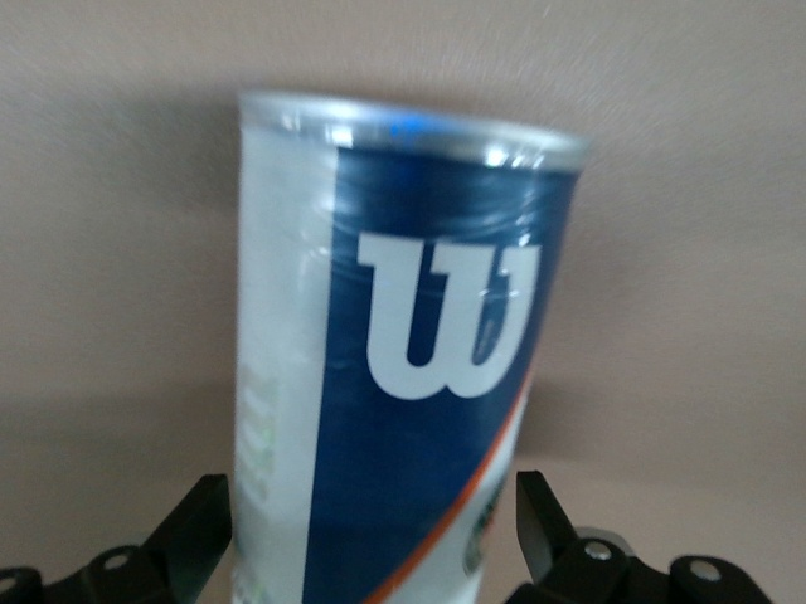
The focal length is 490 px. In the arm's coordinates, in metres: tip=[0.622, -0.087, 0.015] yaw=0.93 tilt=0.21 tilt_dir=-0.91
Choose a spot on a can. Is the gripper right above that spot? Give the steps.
Can: at (401, 227)
Going straight down, the gripper lands at: (378, 456)
Error right in the picture ≈ 0.012 m
Error up in the picture ≈ 0.091 m
Picture right, in the arm's axes = (cos(yaw), sin(yaw)) = (cos(0.93), sin(0.93)) = (0.598, 0.802)
Picture up, in the arm's axes = (-sin(yaw), cos(yaw)) = (-0.802, 0.598)
Move = error right × picture right + error up × picture up = 0.012 × (0.598, 0.802) + 0.091 × (-0.802, 0.598) = (-0.066, 0.064) m
New position = tip + move = (0.622, -0.087) + (-0.066, 0.064) = (0.556, -0.023) m
Distance to move = √((-0.066)² + 0.064²) = 0.092 m
Lined up (within 0.02 m)? 0.092 ≥ 0.02, so no
